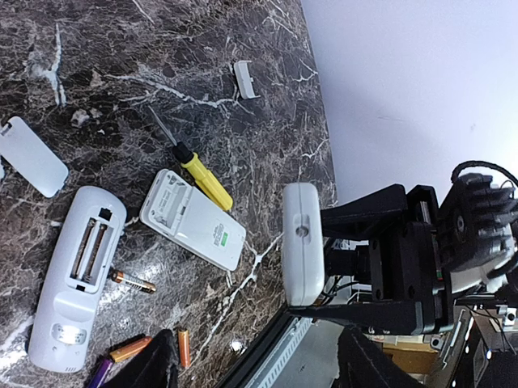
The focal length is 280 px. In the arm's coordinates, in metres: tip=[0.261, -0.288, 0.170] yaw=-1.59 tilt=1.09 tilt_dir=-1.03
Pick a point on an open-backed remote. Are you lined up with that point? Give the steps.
Open-backed remote: pixel (77, 275)
Where the gripper would land, going straight down: (91, 282)
Error right in the picture ≈ -0.009 m
Error up in the picture ≈ 0.006 m
Picture right, in the arm's axes = (cos(yaw), sin(yaw)) = (cos(-1.59), sin(-1.59)) = (-0.019, -1.000)
Picture up, in the arm's axes = (-sin(yaw), cos(yaw)) = (1.000, -0.019)
Move = error right × picture right + error up × picture up = -0.009 × (-0.019, -1.000) + 0.006 × (1.000, -0.019) = (0.006, 0.009) m
Target = tip + move = (0.261, -0.288) + (0.006, 0.009) = (0.267, -0.279) m
Distance to move = √(0.006² + 0.009²) = 0.011 m
Lined up (within 0.02 m)? 0.011 < 0.02, so yes
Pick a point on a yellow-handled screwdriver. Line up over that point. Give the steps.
Yellow-handled screwdriver: pixel (202, 178)
Where the gripper would land, going straight down: (91, 282)
Error right in the picture ≈ 0.123 m
Error up in the picture ≈ 0.086 m
Picture right, in the arm's axes = (cos(yaw), sin(yaw)) = (cos(-1.59), sin(-1.59)) = (-0.019, -1.000)
Picture up, in the arm's axes = (-sin(yaw), cos(yaw)) = (1.000, -0.019)
Move = error right × picture right + error up × picture up = 0.123 × (-0.019, -1.000) + 0.086 × (1.000, -0.019) = (0.084, -0.125) m
Target = tip + move = (0.261, -0.288) + (0.084, -0.125) = (0.345, -0.413) m
Distance to move = √(0.084² + (-0.125)²) = 0.151 m
Already lined up (within 0.02 m)? 0.151 ≥ 0.02, so no
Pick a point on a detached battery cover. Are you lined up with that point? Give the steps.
Detached battery cover: pixel (32, 156)
Where the gripper would land, going straight down: (91, 282)
Error right in the picture ≈ -0.041 m
Error up in the picture ≈ 0.087 m
Picture right, in the arm's axes = (cos(yaw), sin(yaw)) = (cos(-1.59), sin(-1.59)) = (-0.019, -1.000)
Picture up, in the arm's axes = (-sin(yaw), cos(yaw)) = (1.000, -0.019)
Move = error right × picture right + error up × picture up = -0.041 × (-0.019, -1.000) + 0.087 × (1.000, -0.019) = (0.088, 0.039) m
Target = tip + move = (0.261, -0.288) + (0.088, 0.039) = (0.349, -0.249) m
Distance to move = √(0.088² + 0.039²) = 0.096 m
Lined up (within 0.02 m)? 0.096 ≥ 0.02, so no
